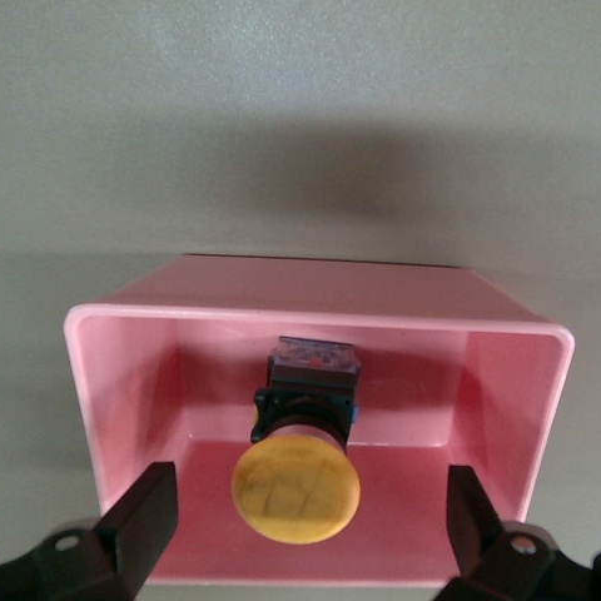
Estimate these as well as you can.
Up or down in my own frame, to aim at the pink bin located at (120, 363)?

Go up to aim at the pink bin located at (120, 363).

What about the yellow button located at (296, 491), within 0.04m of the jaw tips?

yes

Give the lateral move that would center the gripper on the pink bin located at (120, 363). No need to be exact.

Estimate: 0.06m left.

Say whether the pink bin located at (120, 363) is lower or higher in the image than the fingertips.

The pink bin located at (120, 363) is higher in the image.

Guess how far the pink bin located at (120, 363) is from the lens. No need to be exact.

0.16m, roughly.

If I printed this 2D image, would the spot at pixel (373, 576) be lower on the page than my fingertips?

Yes.

